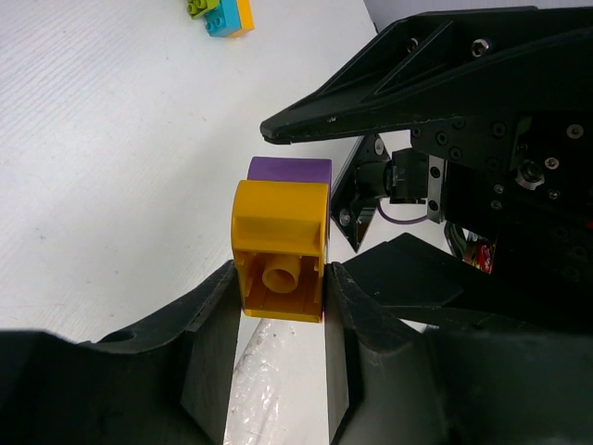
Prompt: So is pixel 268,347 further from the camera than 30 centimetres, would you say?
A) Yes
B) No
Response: A

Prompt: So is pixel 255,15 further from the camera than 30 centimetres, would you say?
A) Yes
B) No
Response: A

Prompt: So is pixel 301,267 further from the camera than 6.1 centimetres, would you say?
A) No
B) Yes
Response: B

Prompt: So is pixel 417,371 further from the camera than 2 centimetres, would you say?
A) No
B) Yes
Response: B

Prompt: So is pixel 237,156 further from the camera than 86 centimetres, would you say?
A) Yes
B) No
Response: B

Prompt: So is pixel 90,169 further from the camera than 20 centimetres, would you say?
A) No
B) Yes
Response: B

